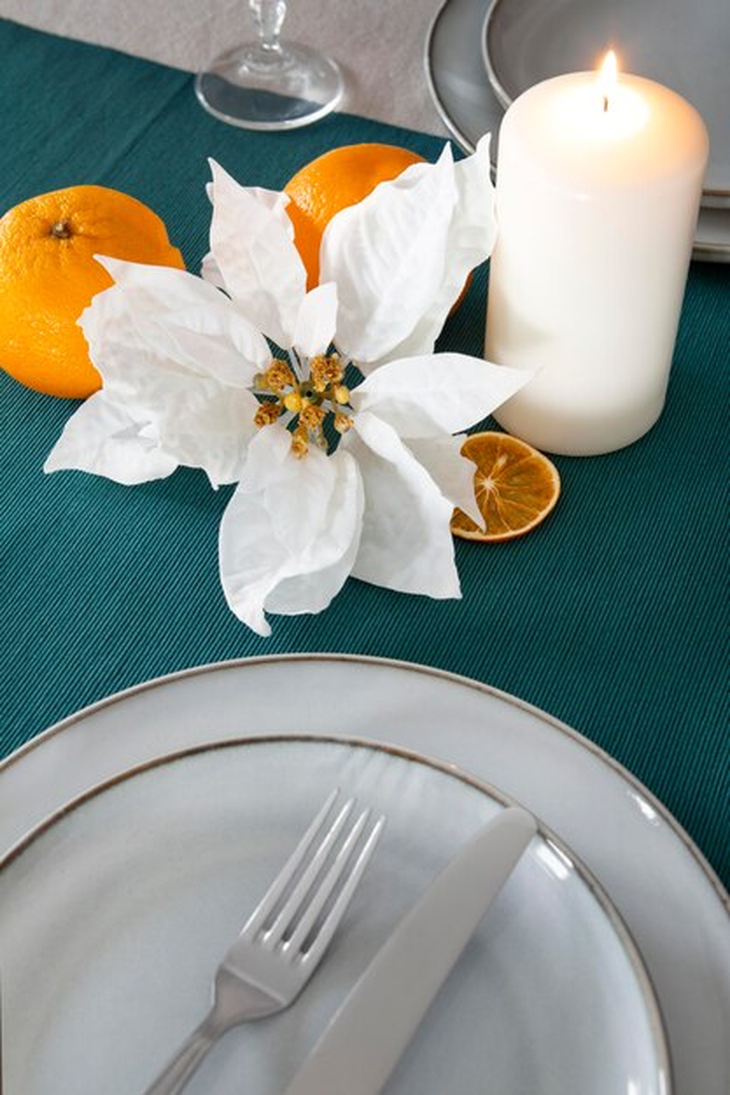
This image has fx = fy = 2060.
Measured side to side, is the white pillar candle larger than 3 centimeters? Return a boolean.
true

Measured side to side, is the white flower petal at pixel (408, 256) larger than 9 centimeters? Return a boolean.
false

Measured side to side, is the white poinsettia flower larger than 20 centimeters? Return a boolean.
false

